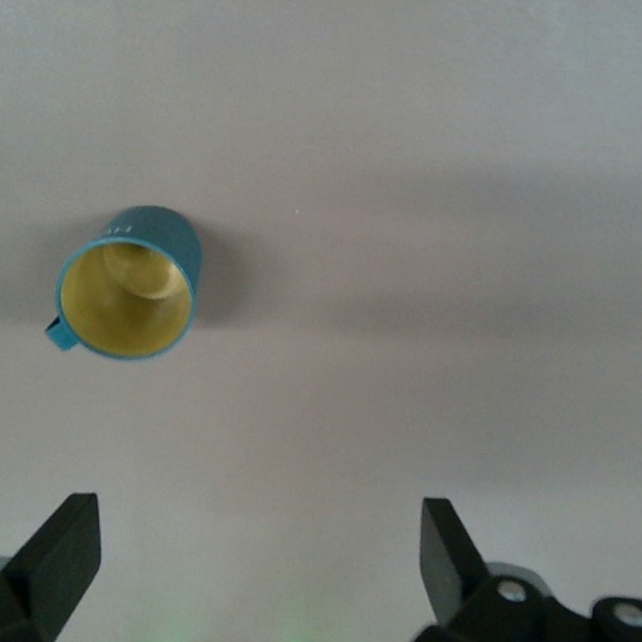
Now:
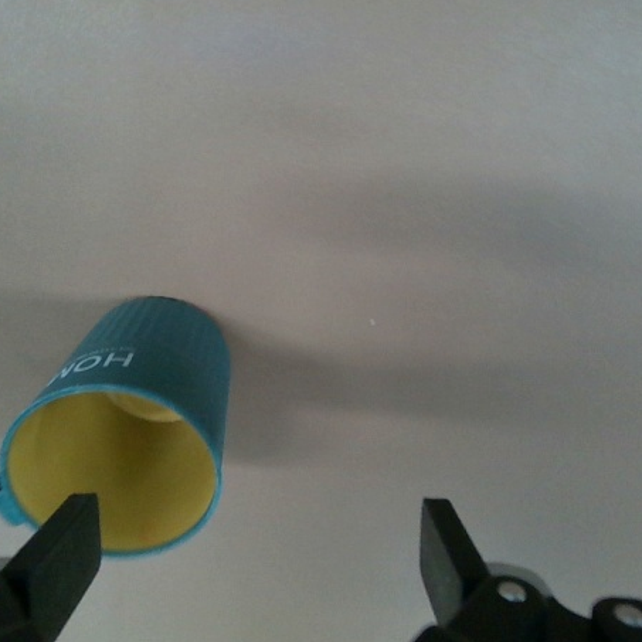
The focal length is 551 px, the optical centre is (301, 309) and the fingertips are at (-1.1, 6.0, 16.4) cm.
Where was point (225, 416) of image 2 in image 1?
[199, 271]
